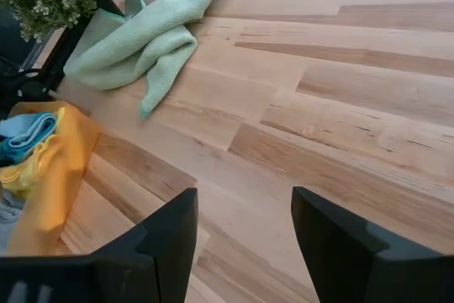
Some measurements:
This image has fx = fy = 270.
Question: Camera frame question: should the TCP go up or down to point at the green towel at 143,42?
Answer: up

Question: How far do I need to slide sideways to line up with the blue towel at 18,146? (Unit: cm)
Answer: left by 32.1 cm

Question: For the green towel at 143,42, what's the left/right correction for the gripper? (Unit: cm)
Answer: left by 13.2 cm

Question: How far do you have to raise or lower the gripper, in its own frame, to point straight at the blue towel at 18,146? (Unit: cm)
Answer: down by 7.9 cm

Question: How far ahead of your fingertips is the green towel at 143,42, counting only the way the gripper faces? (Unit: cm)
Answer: 36.0 cm

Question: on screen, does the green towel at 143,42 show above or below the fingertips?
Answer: above

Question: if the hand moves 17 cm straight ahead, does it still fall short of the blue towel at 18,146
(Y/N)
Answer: Y

